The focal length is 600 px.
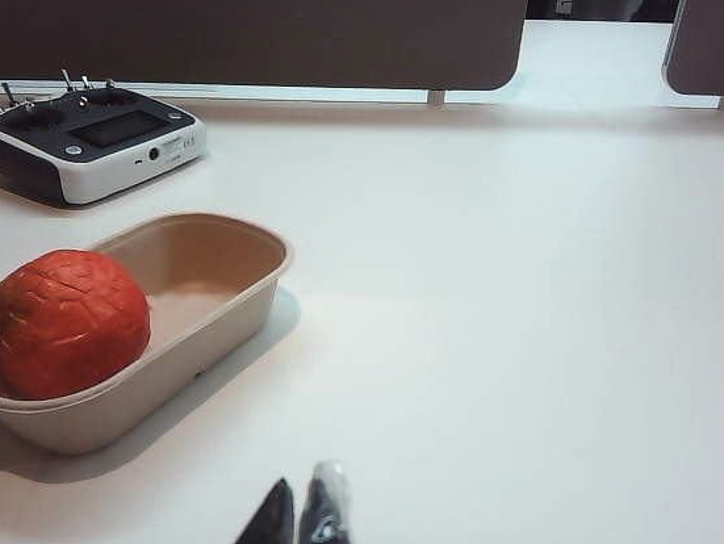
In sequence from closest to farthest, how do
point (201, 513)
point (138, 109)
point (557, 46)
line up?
point (201, 513) < point (138, 109) < point (557, 46)

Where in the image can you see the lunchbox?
(233, 296)

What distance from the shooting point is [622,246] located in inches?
18.68

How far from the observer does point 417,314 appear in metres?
0.389

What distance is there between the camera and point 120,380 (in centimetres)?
25.9

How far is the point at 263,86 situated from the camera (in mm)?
790

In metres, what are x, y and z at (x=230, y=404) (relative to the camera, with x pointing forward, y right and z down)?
(0.317, -0.069, 0.070)

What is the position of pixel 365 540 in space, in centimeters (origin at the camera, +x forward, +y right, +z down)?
(25.3, 0.2, 11.2)

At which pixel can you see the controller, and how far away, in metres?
[92, 141], 0.523 metres

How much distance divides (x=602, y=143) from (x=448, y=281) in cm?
36.5

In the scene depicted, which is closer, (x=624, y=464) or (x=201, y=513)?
(x=201, y=513)

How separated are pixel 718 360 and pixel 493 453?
0.165 m

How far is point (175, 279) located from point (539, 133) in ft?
1.603

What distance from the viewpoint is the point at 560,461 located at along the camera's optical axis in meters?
0.290

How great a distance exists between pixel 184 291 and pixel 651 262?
1.125ft

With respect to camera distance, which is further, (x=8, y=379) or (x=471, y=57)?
(x=471, y=57)

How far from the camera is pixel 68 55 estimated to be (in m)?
0.765

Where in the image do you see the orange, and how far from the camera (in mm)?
(68,322), 275 mm

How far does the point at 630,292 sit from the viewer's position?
0.418 meters

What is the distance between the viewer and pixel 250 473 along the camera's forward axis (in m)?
0.280
